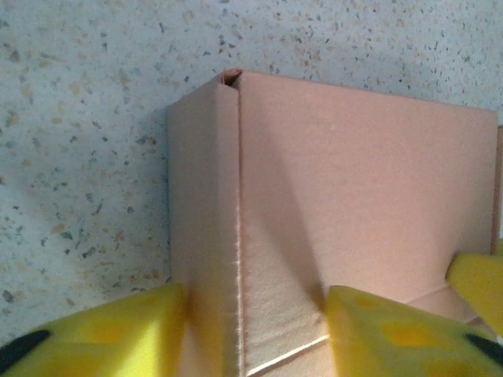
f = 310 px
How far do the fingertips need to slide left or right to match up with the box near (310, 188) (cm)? 1.5 cm right, approximately.
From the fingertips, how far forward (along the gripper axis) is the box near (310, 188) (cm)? 0.9 cm or so.
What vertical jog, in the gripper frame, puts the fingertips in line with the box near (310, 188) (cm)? It's 3.4 cm up.
